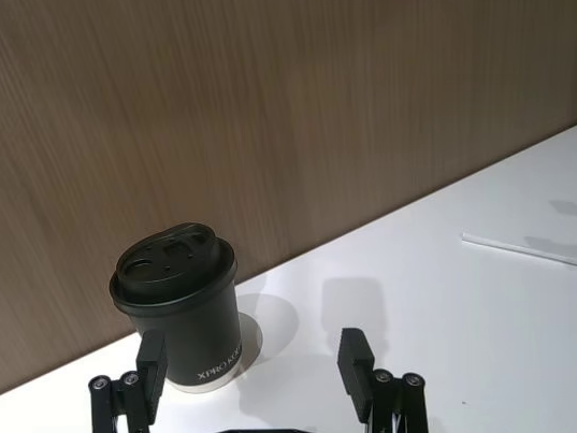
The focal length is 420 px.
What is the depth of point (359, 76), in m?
0.406
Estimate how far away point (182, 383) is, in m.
0.308
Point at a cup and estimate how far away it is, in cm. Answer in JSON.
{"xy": [179, 307], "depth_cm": 26.1}
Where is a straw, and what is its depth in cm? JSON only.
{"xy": [523, 248], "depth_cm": 38.1}
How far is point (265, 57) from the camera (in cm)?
35.8
